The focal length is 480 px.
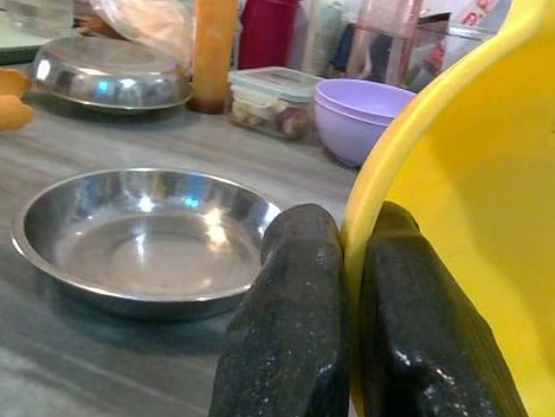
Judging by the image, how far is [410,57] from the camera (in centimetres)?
62.3

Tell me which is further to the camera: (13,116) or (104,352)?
(13,116)

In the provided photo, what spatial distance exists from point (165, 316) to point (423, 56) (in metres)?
0.55

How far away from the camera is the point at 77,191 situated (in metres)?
0.32

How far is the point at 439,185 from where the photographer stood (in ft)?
0.39

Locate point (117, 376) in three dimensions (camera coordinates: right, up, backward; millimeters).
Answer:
(-74, -78, -228)

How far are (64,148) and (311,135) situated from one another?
28.7 centimetres

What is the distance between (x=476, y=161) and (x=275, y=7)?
2.359ft

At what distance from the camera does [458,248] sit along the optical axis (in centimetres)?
12.3

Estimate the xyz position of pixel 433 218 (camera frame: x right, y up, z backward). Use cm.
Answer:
(4.0, -0.2, -11.9)

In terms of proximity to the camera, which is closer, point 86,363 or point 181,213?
point 86,363

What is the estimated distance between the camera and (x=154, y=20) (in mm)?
632

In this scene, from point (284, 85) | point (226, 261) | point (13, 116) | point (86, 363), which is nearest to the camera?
point (86, 363)

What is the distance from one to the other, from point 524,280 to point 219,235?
0.728 feet

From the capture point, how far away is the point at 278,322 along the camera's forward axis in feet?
0.20

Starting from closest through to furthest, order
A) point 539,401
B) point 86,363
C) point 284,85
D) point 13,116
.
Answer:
point 539,401 → point 86,363 → point 13,116 → point 284,85

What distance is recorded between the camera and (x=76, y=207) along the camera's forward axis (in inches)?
12.45

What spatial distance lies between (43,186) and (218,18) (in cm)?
31.8

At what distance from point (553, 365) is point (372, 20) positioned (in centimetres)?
54.2

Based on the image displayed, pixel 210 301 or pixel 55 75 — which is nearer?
pixel 210 301

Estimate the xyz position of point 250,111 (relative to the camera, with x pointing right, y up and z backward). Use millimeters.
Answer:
(-32, 117, -582)

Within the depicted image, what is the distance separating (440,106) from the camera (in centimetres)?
7.1

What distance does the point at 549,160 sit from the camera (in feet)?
0.40
